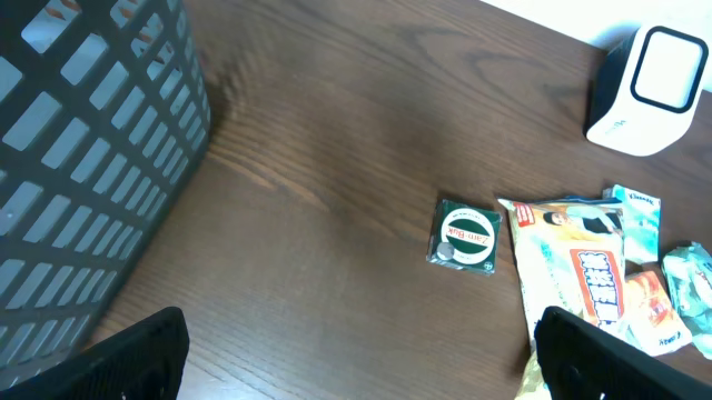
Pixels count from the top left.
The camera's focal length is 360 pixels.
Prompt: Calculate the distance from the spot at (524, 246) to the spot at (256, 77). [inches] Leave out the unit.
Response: 13.4

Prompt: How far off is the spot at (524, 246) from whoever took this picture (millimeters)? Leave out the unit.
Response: 355

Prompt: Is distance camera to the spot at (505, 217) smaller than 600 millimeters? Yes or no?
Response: Yes

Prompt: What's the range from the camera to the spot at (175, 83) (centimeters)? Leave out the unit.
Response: 25.8

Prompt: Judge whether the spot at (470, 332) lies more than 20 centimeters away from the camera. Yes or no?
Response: Yes

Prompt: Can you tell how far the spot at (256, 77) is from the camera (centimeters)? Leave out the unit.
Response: 40.9

